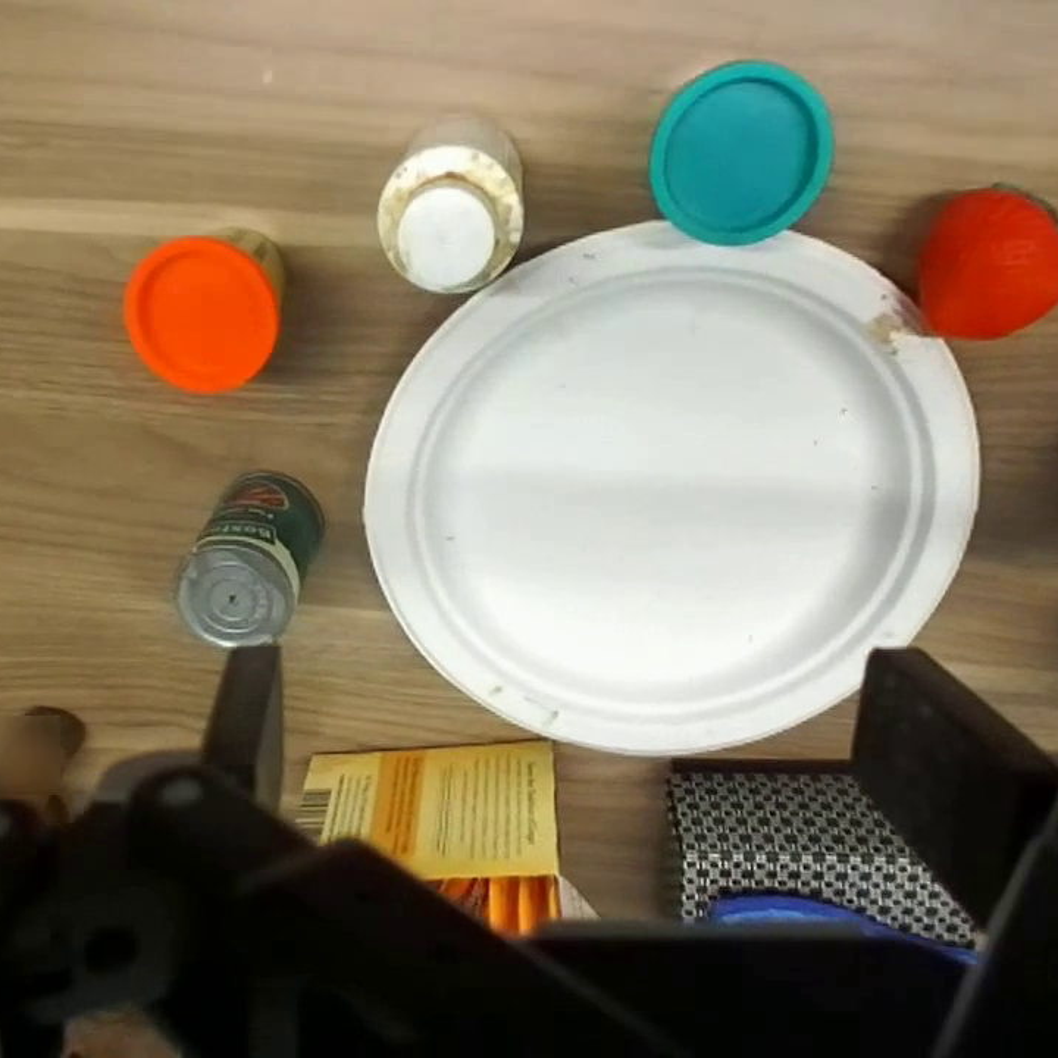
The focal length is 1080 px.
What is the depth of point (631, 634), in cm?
44.6
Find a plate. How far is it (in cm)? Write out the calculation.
Position in the image: (676, 468)
Edge pixels: (370, 465), (973, 514)
Span in pixels = √((973 − 370)² + (514 − 465)²) = 605 px
Real span ≈ 21.8 cm
Distance from the camera = focal length × real span ÷ span in pixels = 1080 × 21.8 ÷ 605 = 38.9 cm
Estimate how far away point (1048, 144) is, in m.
0.347
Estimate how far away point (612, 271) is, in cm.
36.3
